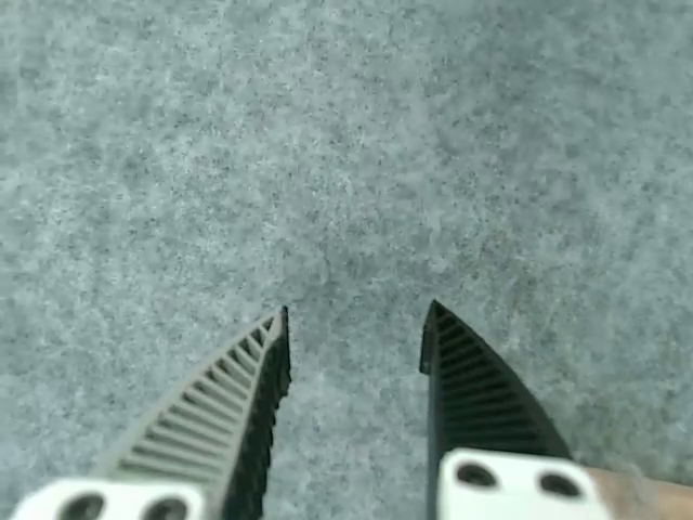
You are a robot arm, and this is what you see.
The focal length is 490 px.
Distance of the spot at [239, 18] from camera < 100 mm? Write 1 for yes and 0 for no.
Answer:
0
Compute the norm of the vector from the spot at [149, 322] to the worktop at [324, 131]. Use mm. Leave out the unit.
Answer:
82
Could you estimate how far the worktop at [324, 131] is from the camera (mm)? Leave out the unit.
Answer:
159
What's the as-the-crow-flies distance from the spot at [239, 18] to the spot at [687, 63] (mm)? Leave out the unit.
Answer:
152
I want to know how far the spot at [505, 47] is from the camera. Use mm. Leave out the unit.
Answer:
163
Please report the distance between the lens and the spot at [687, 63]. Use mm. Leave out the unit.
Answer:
167
